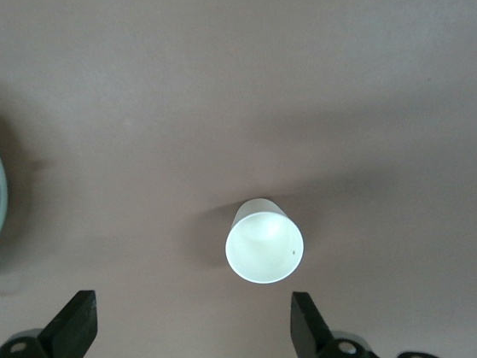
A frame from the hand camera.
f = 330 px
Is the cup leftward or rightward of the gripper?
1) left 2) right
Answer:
2
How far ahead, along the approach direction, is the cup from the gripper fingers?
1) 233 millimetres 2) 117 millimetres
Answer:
1
